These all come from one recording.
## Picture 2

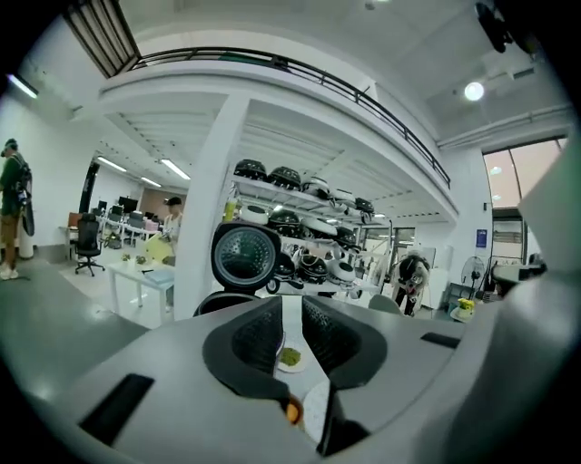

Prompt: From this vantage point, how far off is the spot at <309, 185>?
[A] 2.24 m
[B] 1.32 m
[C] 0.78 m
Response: B

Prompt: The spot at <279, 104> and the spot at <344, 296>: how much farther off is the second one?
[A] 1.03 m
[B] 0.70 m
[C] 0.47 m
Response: A

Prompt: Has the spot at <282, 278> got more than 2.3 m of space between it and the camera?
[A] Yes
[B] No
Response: B

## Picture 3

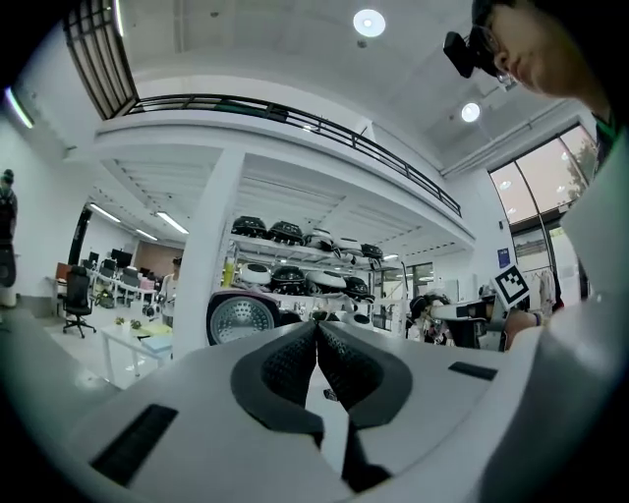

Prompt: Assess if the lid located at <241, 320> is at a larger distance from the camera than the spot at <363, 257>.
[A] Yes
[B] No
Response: B

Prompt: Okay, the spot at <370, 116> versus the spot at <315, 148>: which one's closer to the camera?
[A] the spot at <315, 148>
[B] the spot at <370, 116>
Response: A

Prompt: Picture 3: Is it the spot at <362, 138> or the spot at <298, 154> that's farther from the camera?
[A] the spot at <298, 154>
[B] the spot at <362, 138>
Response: B

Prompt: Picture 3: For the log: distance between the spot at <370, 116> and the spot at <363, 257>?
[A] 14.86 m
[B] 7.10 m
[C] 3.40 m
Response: C

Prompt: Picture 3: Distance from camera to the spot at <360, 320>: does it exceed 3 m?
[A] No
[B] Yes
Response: A

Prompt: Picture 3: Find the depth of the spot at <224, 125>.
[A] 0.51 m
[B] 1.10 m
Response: B

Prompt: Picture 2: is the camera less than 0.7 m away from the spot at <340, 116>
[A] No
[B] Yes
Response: A

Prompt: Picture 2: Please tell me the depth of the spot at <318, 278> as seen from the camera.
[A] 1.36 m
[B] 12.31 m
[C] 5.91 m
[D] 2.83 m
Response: A

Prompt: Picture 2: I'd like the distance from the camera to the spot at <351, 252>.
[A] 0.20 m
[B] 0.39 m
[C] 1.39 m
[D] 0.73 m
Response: C

